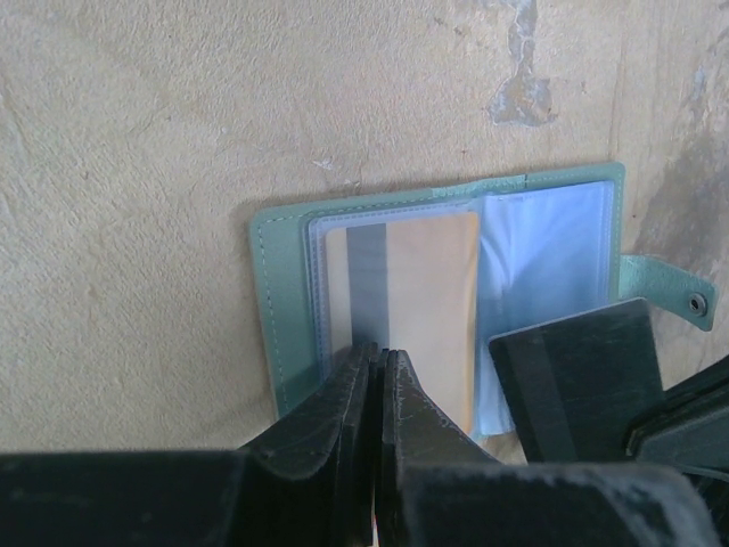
(1) What's the range from the camera to the surface at column 556, row 153?
Solution: Maybe 7.4 inches.
(2) does the camera sit more than 10 inches from the surface at column 97, row 358
Solution: Nope.
(3) what is distance of the surface at column 227, row 231 to the camera
Solution: Depth: 5.4 inches.
(4) What depth would a depth sensor at the camera report for the surface at column 358, row 80?
Solution: It's about 5.7 inches away.
(5) Any idea how far the surface at column 556, row 153 is from the surface at column 419, row 298?
Solution: They're about 3.3 inches apart.
(6) Report the depth value at the surface at column 419, row 298.
Solution: Roughly 6.4 inches from the viewpoint.
